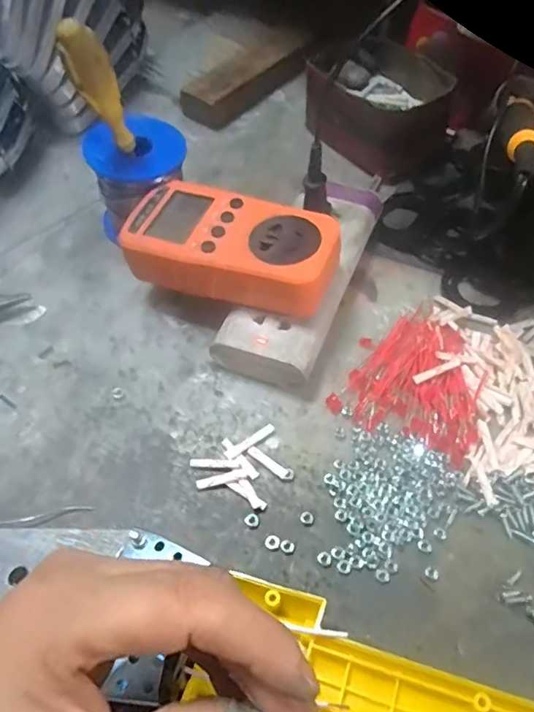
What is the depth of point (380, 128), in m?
0.423
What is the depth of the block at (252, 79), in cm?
49.0
